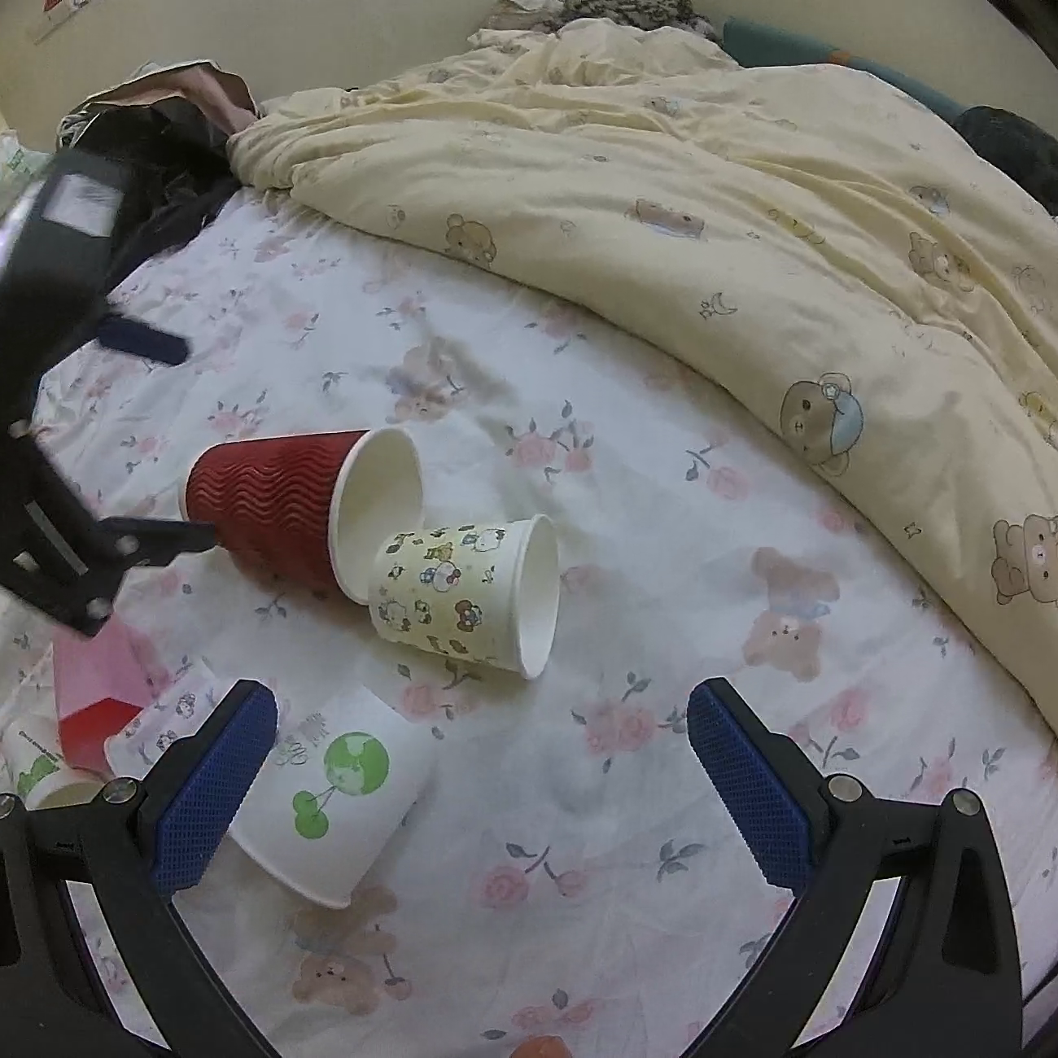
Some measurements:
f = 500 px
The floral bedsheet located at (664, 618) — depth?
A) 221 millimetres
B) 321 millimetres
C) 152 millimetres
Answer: A
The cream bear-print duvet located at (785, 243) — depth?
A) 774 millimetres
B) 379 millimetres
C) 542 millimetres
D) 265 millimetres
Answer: D
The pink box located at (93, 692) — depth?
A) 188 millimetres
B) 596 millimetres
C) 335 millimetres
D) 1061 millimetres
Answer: A
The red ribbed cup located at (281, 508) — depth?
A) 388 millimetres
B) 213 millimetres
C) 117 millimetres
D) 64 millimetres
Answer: B
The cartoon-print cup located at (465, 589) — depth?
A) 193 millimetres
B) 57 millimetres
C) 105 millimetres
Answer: A
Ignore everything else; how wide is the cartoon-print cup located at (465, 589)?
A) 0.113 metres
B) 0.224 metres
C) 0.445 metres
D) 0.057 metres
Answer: D
